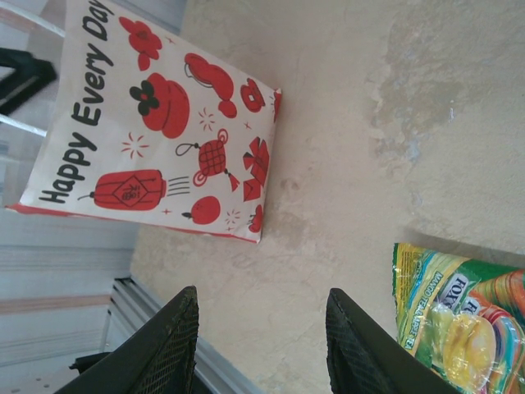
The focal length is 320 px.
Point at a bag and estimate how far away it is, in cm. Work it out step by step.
Location: (159, 139)
Opposite edges: (135, 221), (164, 29)
Apparent size = sqrt((164 - 135)^2 + (221 - 29)^2) = 194 px
True size: about 18.1 cm
Depth = focal length * true size / apparent size = 320 * 18.1 / 194 = 29.9 cm
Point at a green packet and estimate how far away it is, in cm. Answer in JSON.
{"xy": [460, 305], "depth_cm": 22.8}
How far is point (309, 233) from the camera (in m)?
0.37
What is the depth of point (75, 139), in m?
0.24
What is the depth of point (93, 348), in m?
0.74
